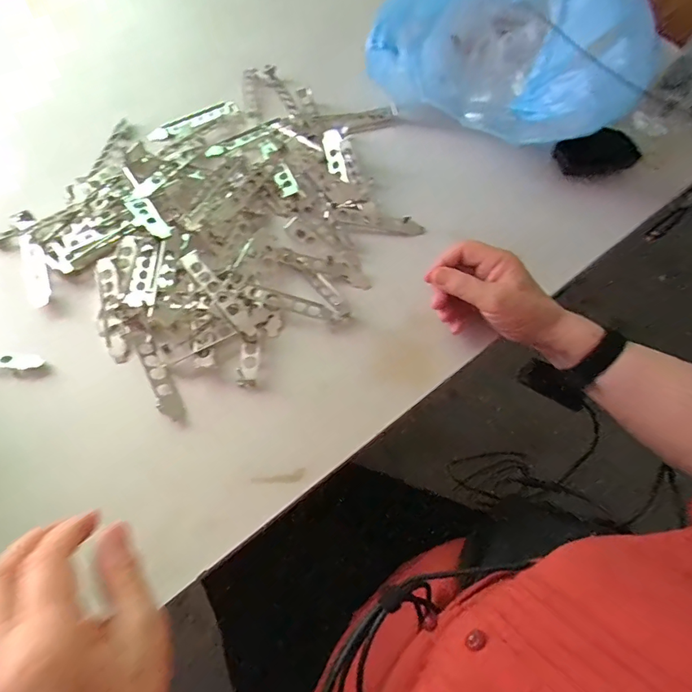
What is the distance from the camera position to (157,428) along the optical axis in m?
0.407

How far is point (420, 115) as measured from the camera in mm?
591

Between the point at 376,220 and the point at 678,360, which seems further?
the point at 376,220

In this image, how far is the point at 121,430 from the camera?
1.330ft

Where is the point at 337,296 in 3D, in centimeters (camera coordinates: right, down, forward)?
(-0.9, -5.4, 47.3)

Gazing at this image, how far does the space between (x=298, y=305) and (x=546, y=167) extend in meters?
0.380

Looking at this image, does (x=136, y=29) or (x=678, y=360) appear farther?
(x=136, y=29)

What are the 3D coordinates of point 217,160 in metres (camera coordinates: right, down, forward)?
(-0.158, -0.228, 0.530)

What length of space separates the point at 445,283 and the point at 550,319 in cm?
10.4

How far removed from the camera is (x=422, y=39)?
1.884 ft

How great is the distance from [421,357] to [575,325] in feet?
0.492

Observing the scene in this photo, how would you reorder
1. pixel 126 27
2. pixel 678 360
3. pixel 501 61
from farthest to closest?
pixel 126 27 → pixel 501 61 → pixel 678 360

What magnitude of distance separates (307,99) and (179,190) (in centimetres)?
23.0

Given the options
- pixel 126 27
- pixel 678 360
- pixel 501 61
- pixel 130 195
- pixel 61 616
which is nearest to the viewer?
pixel 61 616

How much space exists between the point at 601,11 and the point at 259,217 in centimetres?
44.4

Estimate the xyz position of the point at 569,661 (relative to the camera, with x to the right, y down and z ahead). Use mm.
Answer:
(116, 164, 224)

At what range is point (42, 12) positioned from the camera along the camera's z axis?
0.706m

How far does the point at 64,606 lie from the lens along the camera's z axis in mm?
226

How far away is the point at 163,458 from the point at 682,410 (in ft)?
1.554

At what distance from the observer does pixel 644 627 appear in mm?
220

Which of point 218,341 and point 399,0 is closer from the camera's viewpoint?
point 218,341

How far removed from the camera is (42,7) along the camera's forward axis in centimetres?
70.4

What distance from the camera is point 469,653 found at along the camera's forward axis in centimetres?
25.3
